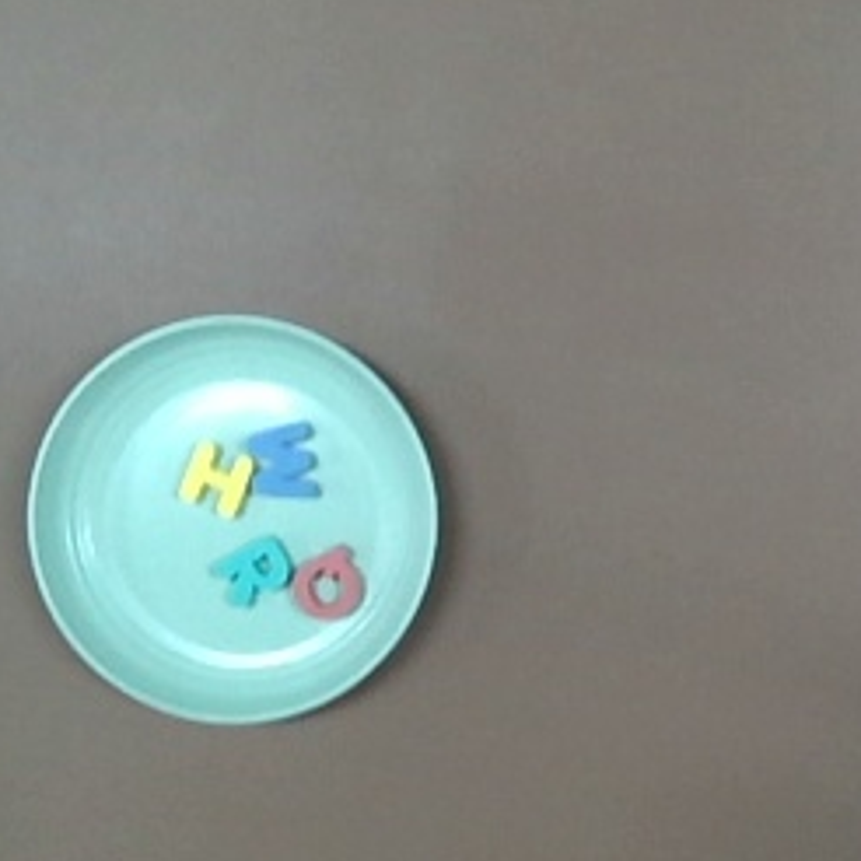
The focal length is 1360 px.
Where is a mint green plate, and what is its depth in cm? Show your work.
Location: (236, 593)
Edge pixels: (29, 519), (435, 519)
Size in the image = 435 − 29 = 406 px
Actual size ≈ 19.7 cm
Depth = focal length × actual size ÷ size in the image = 1360 × 19.7 ÷ 406 = 66.0 cm
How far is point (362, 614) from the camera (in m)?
0.68
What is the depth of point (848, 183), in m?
0.69
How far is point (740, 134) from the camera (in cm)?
69.2
